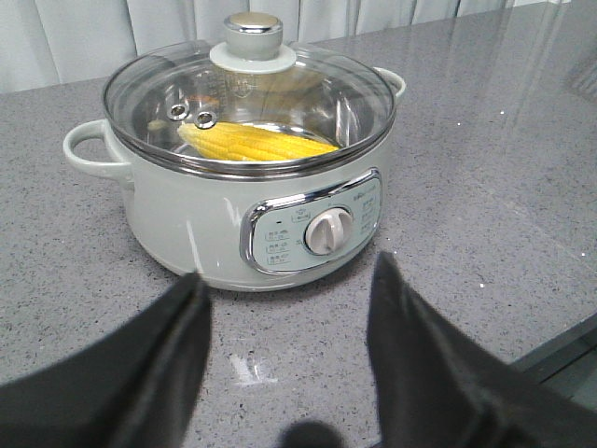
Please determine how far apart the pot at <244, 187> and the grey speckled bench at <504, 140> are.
Roughly 43.2 centimeters

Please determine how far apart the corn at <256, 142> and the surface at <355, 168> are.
Roughly 12.0 centimeters

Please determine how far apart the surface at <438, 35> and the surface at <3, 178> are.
Roughly 77.4 centimeters

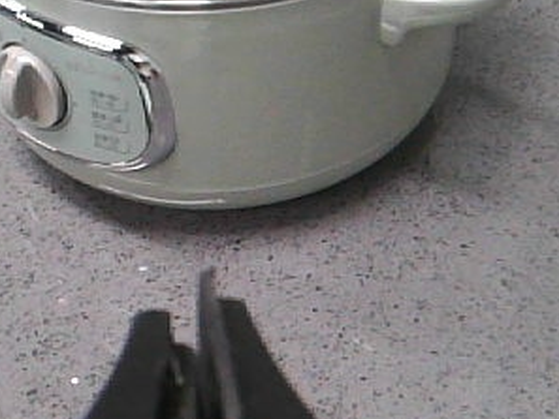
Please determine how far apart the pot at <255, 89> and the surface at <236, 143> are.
Roughly 2.9 centimeters

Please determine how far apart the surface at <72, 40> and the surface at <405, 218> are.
Roughly 18.4 centimeters

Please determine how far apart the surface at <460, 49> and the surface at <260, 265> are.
Roughly 19.4 centimeters

